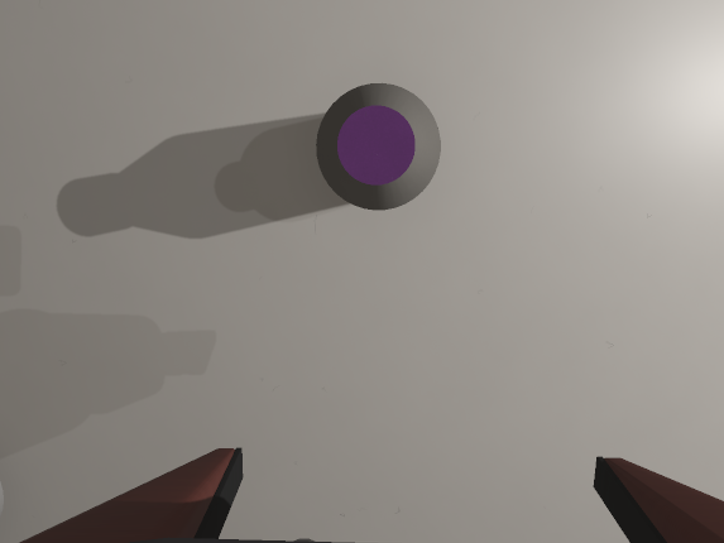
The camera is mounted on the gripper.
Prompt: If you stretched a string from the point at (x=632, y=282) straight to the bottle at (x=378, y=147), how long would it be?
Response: 246 mm.

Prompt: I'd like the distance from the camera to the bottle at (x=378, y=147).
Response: 206 mm.

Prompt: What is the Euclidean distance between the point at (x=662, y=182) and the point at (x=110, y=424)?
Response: 426 mm.

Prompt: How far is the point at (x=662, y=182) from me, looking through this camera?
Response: 352 mm.

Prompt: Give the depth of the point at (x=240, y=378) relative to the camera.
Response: 394 mm.

